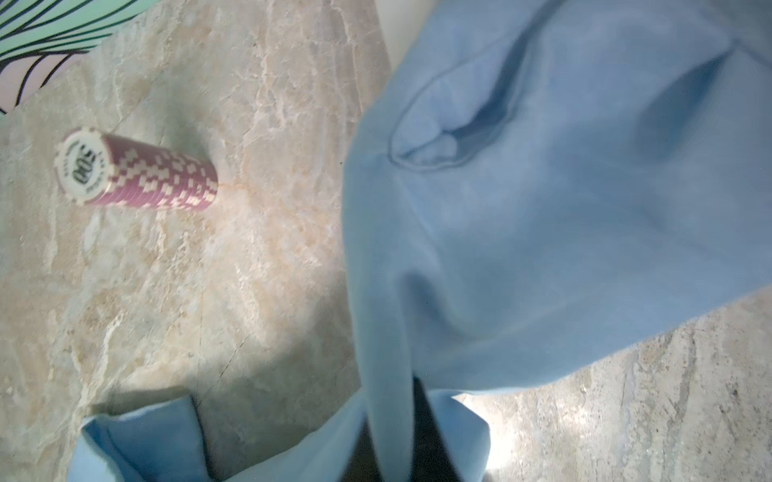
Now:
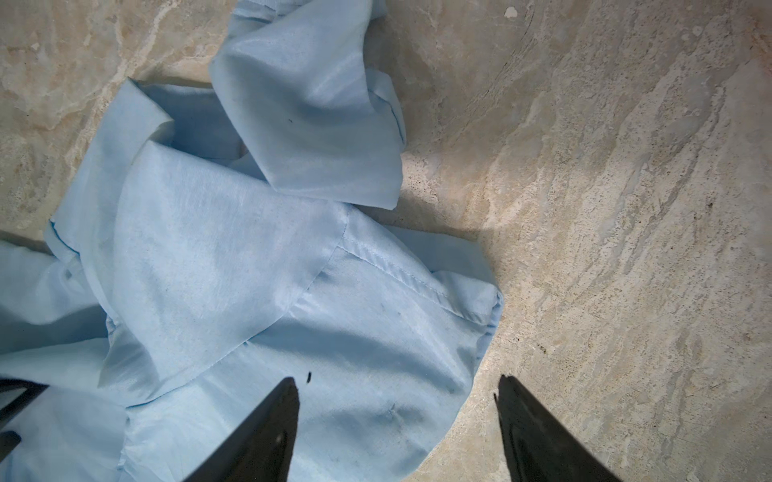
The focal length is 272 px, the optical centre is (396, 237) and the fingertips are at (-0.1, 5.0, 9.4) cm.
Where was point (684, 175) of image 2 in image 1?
[687, 366]
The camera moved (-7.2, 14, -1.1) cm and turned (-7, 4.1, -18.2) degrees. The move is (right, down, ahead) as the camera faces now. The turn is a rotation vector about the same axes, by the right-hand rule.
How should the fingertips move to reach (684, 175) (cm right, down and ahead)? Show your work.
In image 1: (687, 366)
Lens distortion: small
With the camera's turn undone = (687, 366) rotated by (7, -4.1, 18.2) degrees = (591, 391)
Shift in y = 391 − 175 = 216 px
Pixels from centre = 391 − 237 = 154 px
Depth = (focal length × move down − pixels from centre × move ahead) / shift = (272 × 14 − 154 × (-1.1)) / 216 = (3808 − (-169.4)) / 216 = 3977.4 / 216 = 18.4 cm
Right of the camera ≈ 19.6 cm
Down from the camera ≈ -4.0 cm
From the fingertips = (right, down, depth) − fingertips = (19.6, -4.0, 18.4) − (-0.1, 5.0, 9.4) = (19.7, -9.0, 9.0) cm
Between the fingers? no
